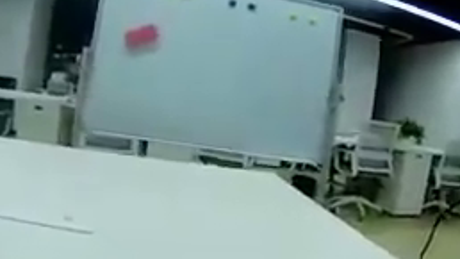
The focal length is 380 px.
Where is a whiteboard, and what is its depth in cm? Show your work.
Position in the image: (238, 74)
Edges: (92, 49), (335, 84)
Size in the image = sqrt((335 - 92)^2 + (84 - 49)^2) = 246 px
Actual size ≈ 89.0 cm
Depth = focal length * actual size / size in the image = 380 * 89.0 / 246 = 137.5 cm
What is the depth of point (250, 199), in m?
0.790
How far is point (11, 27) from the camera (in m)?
5.233
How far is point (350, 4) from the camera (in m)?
5.089
